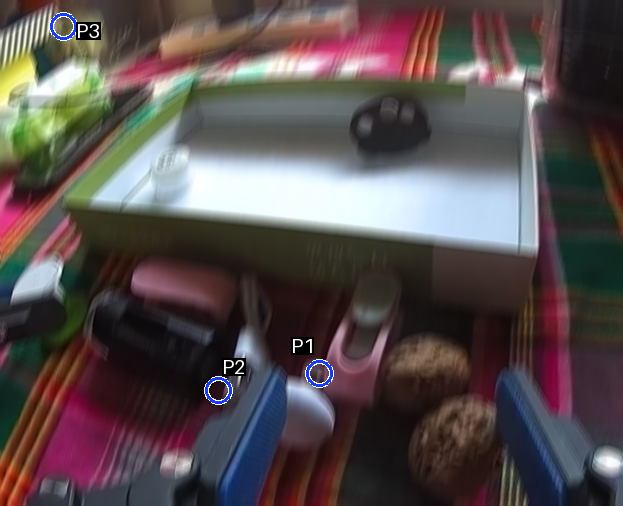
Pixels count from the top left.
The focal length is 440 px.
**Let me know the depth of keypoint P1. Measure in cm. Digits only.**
15.2

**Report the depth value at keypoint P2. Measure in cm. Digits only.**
16.4

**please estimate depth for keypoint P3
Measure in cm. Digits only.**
51.9

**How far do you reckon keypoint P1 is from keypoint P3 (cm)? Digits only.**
65.0

